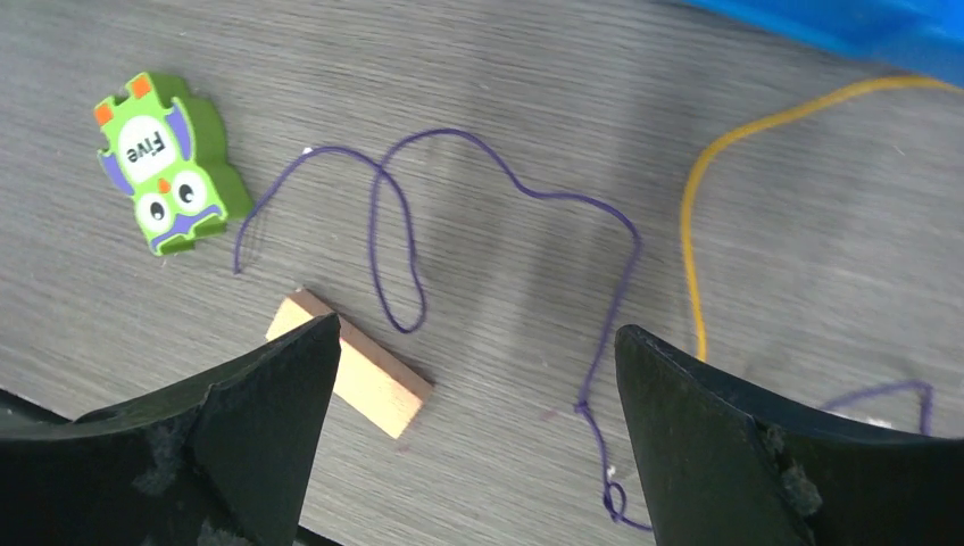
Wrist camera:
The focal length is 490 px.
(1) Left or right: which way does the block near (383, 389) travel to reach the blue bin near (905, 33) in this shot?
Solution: Right
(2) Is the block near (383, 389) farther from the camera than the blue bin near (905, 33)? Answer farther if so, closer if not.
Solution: Farther
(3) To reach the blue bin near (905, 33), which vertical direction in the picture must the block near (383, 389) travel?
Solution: Up
